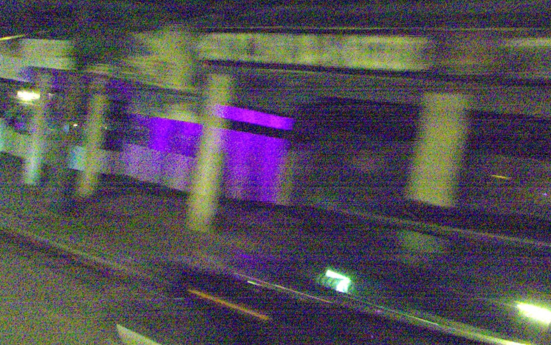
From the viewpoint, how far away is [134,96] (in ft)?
41.2

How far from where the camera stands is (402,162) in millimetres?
8029

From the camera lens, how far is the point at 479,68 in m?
5.19

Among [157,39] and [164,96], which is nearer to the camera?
[157,39]

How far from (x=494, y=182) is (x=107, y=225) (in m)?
6.34

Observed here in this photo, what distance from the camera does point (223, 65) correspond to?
7736 millimetres

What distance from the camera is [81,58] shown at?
8280 millimetres

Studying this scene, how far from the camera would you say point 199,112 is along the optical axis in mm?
11162

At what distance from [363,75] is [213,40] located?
285 cm

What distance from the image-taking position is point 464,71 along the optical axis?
5.29 meters

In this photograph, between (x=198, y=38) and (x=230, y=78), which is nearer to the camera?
(x=198, y=38)

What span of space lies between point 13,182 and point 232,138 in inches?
212

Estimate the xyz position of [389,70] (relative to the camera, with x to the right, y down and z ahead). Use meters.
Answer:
(1.52, -1.29, 5.95)

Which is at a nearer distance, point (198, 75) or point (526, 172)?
point (526, 172)

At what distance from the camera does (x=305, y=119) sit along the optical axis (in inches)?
464

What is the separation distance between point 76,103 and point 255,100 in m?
4.20

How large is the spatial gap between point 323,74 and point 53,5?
4881 millimetres

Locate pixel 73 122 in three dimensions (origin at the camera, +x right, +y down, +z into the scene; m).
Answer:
(-3.52, -0.85, 8.45)

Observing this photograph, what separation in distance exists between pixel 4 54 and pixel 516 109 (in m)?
13.5

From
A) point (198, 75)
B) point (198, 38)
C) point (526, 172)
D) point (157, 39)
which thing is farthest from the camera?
point (157, 39)

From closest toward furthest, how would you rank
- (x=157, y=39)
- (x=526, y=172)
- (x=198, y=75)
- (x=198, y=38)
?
1. (x=526, y=172)
2. (x=198, y=38)
3. (x=198, y=75)
4. (x=157, y=39)

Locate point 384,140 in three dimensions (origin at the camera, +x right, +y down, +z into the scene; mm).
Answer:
(2002, -559, 8257)

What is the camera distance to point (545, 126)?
668cm
